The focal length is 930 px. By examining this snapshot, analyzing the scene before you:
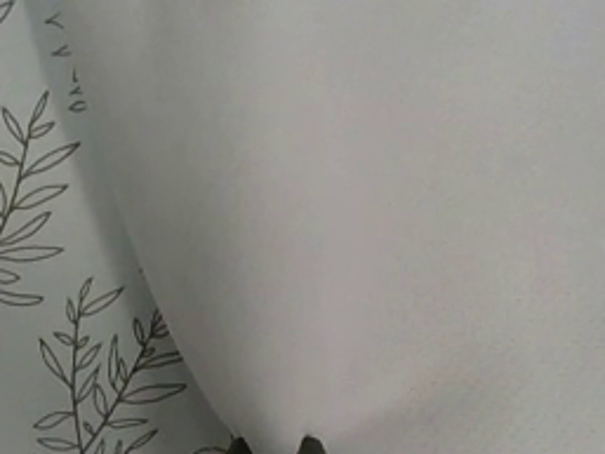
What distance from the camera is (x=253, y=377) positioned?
147 mm

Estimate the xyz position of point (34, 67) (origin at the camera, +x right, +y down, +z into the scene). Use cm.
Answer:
(-3.8, -2.3, 13.5)

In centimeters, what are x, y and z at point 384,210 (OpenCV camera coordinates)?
(1.3, -0.2, 14.7)

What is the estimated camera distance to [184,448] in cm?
15.0

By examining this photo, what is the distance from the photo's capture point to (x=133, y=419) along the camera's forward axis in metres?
0.148

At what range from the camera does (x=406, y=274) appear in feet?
0.490

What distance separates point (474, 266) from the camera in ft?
0.496

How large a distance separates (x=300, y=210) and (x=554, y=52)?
0.150 ft

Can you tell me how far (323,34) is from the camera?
0.139 m

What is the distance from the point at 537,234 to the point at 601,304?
0.056 feet

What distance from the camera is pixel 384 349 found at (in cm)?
15.1

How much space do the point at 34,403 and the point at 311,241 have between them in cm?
5.1

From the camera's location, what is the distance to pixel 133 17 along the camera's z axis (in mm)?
134

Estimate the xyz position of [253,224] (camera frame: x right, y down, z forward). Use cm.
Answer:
(-0.8, 0.0, 14.3)

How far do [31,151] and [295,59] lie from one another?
0.134 feet

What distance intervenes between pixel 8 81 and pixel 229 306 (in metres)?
0.046

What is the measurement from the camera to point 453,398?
0.153 metres

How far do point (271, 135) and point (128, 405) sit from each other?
0.049 metres
